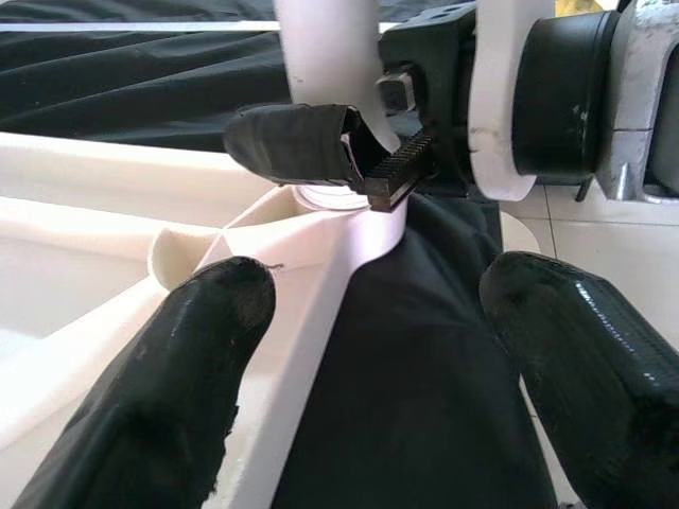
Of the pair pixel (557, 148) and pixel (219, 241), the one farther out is pixel (219, 241).
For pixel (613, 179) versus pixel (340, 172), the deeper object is pixel (340, 172).
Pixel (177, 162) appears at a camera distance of ten inches.
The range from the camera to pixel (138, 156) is ten inches.
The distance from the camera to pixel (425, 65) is five inches.
